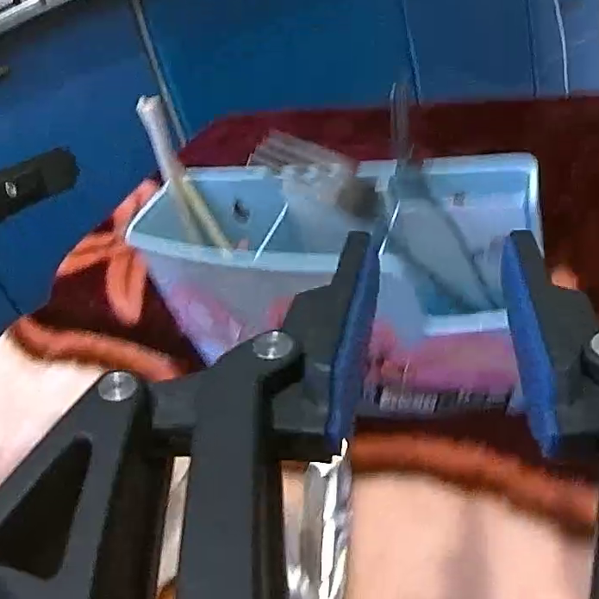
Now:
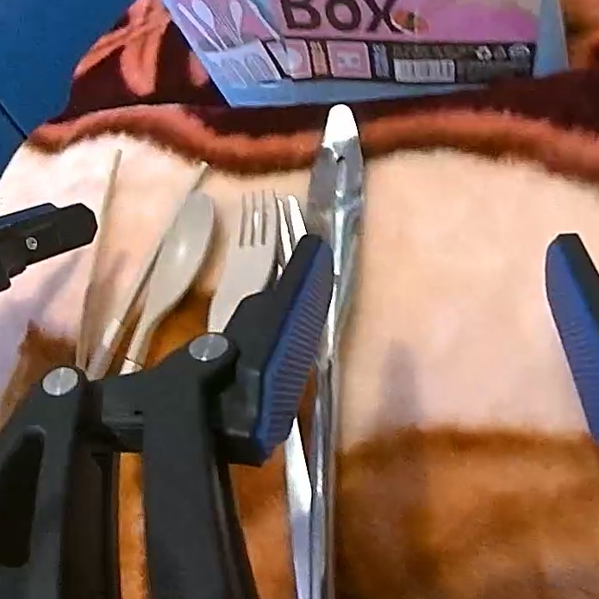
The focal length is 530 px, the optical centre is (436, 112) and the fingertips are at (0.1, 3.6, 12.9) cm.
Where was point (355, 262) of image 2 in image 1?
[345, 573]
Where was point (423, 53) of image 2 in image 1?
[409, 392]
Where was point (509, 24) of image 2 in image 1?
[489, 381]
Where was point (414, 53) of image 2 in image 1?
[400, 391]
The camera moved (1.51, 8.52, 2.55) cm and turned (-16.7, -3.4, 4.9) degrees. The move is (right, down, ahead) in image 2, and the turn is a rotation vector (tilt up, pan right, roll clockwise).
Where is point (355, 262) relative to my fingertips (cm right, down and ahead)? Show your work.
Same point in image 1: (345, 573)
Lens distortion: too large to triangulate
Estimated depth ≈ 17.8 cm
Right of the camera ≈ -2.8 cm
Down from the camera ≈ 5.2 cm
From the fingertips = (right, down, depth) - fingertips = (-2.8, 5.2, 17.8) - (0.1, 3.6, 12.9) = (-2.9, 1.6, 4.9) cm
Would the fingertips close on that exact spot? no
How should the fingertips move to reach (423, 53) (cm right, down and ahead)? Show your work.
Same point in image 1: (409, 392)
Lens distortion: too large to triangulate
Estimated depth ≈ 22.4 cm
Right of the camera = (x - centre x) * depth / focal length = (423 - 436) * 22.4 / 530 = -0.5 cm
Down from the camera = (y - centre y) * depth / focal length = (53 - 112) * 22.4 / 530 = -2.5 cm
From the fingertips = (right, down, depth) - fingertips = (-0.5, -2.5, 22.4) - (0.1, 3.6, 12.9) = (-0.6, -6.1, 9.5) cm
Would the fingertips close on that exact spot? no
